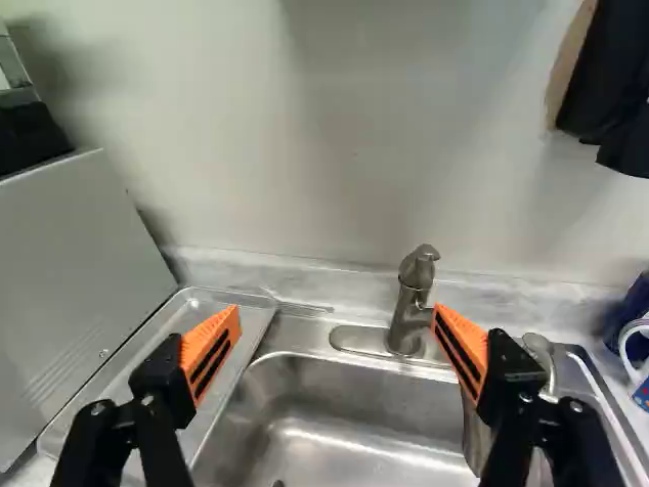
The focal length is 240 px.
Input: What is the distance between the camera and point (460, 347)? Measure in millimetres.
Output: About 134 mm
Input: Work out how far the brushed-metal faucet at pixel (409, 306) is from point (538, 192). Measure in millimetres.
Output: About 244 mm
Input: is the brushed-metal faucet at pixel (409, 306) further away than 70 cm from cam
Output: No
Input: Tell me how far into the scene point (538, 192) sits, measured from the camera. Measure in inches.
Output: About 13.2 in
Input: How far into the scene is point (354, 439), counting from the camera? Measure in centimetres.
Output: About 46.1 cm
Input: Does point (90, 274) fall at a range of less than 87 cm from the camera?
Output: Yes
